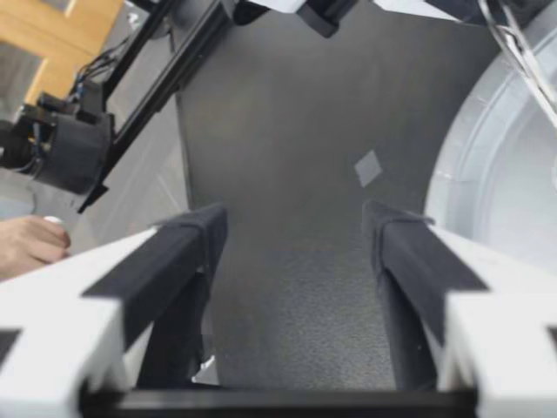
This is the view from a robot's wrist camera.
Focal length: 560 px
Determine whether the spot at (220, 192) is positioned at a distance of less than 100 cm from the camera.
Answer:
yes
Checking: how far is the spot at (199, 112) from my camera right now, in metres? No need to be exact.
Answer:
Maybe 0.62 m.
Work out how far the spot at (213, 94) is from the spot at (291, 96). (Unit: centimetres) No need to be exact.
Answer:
It's about 15 cm.
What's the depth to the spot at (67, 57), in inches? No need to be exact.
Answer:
Close to 142 in.
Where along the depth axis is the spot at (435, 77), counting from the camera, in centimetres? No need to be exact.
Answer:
Around 36 cm.
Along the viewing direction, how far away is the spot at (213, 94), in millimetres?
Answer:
Looks like 613 mm.
